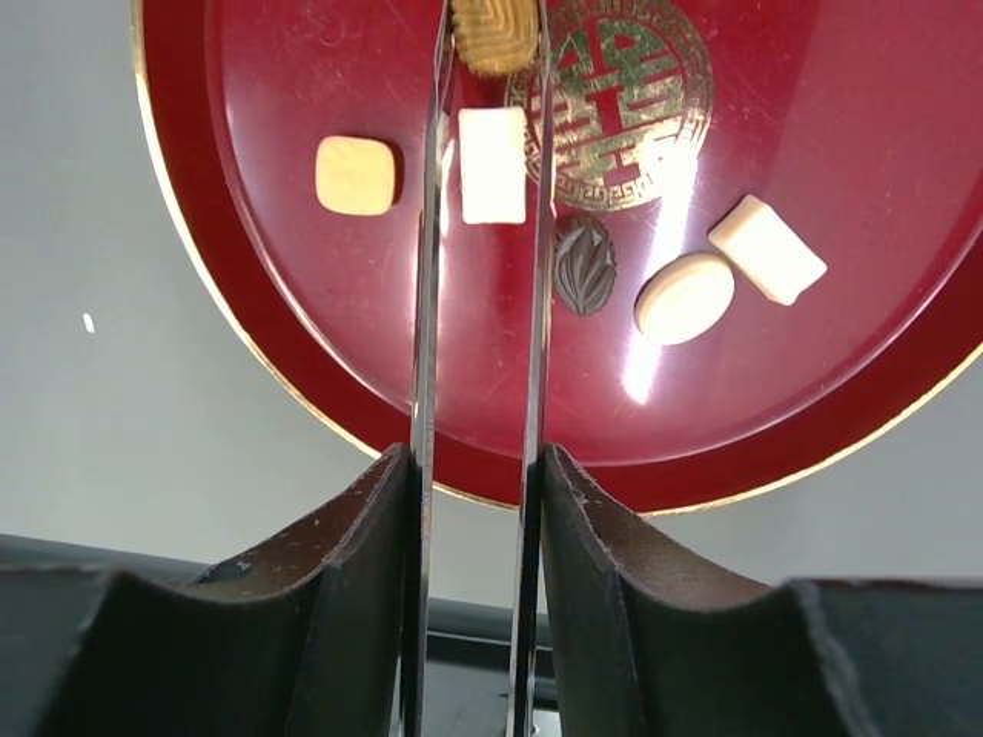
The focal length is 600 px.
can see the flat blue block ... no
cream square visible ... yes
claw tip to the tan square at 357,174 distance ... 5 inches
the gold emblem at 630,92 L-R distance from jaws ... 2 inches right
